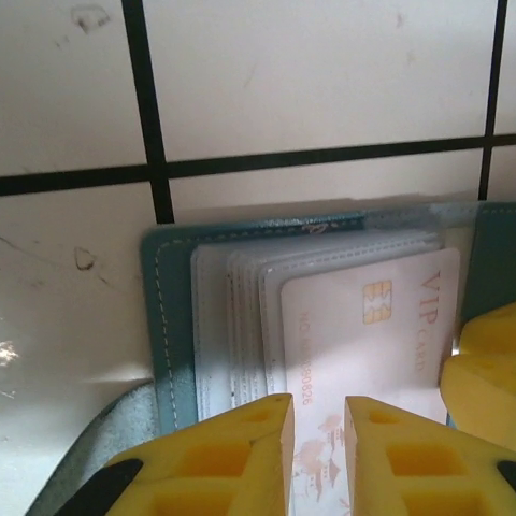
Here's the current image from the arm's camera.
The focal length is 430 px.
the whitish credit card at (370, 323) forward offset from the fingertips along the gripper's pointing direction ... 0.026 m
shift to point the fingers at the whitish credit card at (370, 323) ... right: 0.014 m / up: 0.007 m
